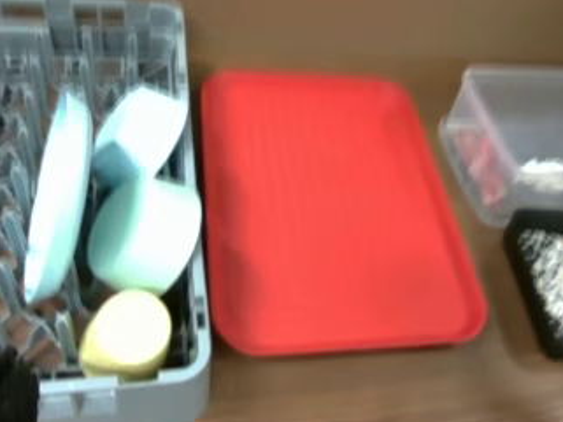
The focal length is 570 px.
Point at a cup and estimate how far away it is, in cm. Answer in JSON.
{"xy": [127, 331], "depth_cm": 43.8}
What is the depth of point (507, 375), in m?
0.590
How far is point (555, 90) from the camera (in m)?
0.798
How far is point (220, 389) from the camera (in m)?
0.527
